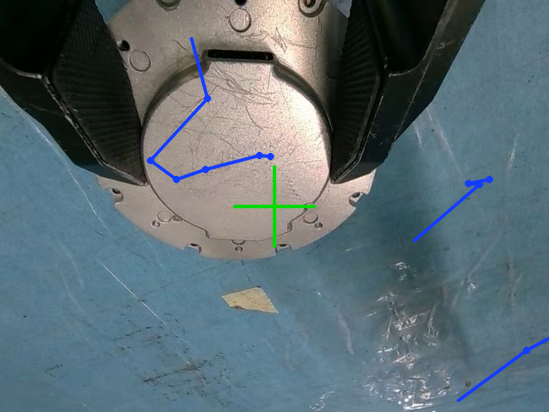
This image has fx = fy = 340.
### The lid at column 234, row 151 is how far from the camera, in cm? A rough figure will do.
That's 9 cm.

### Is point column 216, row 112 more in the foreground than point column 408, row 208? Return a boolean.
True

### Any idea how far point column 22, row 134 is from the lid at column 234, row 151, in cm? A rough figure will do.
Approximately 11 cm.

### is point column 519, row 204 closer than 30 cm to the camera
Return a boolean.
True

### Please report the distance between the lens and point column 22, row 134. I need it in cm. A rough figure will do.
It's roughly 14 cm from the lens.

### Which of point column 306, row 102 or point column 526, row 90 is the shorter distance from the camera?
That's point column 306, row 102.

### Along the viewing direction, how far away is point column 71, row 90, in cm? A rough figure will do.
Approximately 7 cm.

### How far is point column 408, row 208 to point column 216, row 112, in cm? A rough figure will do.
Close to 12 cm.

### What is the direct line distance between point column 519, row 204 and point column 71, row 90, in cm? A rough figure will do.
It's about 20 cm.

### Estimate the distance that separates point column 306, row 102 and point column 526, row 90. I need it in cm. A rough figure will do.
11 cm or so.

